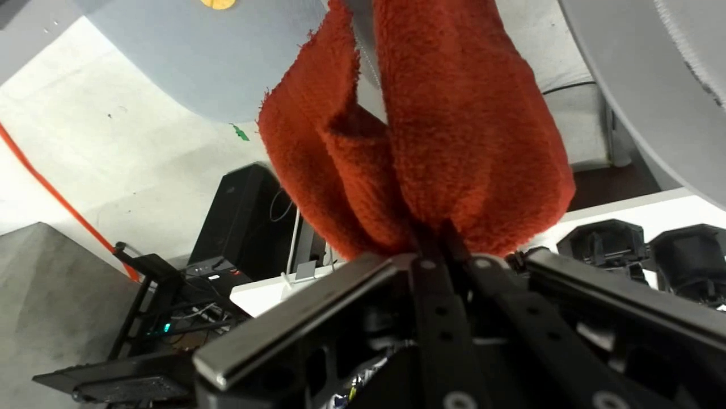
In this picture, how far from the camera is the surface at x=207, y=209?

Maybe 186.9 centimeters.

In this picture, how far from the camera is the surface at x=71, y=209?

Maybe 193.3 centimeters.

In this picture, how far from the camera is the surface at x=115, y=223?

Maybe 200.3 centimeters.

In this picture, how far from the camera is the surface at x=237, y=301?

Maybe 113.7 centimeters.

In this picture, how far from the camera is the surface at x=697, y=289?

Maybe 72.5 centimeters.

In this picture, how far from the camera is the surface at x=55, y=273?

Maybe 202.3 centimeters.

